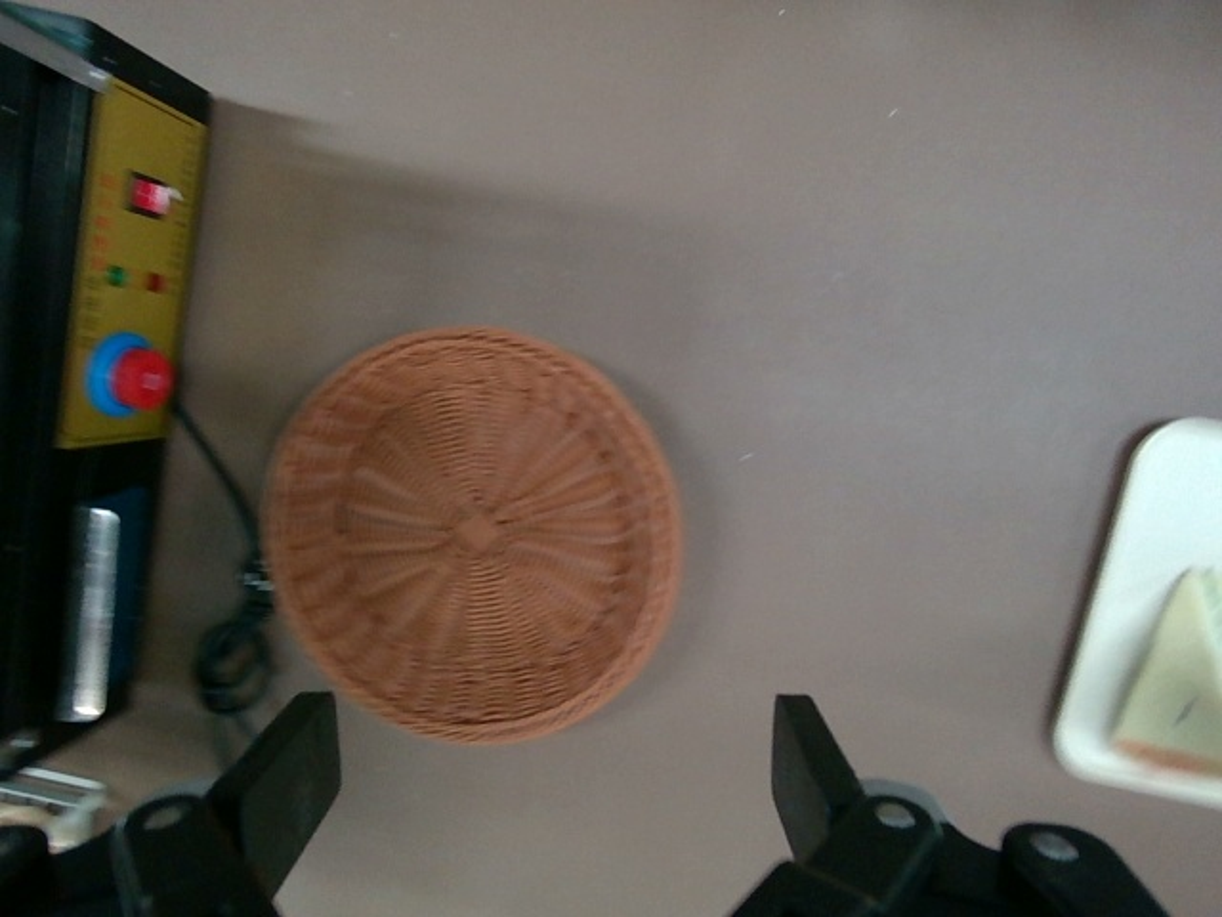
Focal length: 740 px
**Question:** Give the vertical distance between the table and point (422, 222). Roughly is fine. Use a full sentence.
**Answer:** Relative to the table, the height of point (422, 222) is 0 cm.

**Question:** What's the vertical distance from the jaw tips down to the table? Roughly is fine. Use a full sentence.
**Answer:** The fingertips are 39 cm off the table.

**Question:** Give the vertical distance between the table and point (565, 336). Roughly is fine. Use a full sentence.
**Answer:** Relative to the table, the height of point (565, 336) is 0 cm.

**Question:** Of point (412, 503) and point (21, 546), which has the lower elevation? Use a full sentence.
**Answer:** Of point (412, 503) and point (21, 546), point (412, 503) is lower.

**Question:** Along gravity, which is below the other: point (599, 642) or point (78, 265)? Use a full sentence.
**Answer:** Of point (599, 642) and point (78, 265), point (599, 642) is lower.

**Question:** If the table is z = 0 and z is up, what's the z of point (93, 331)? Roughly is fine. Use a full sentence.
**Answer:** Point (93, 331) is 11 cm above the table.

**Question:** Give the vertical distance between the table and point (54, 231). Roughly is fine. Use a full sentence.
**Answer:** Measured up from the table, point (54, 231) is at 14 cm.

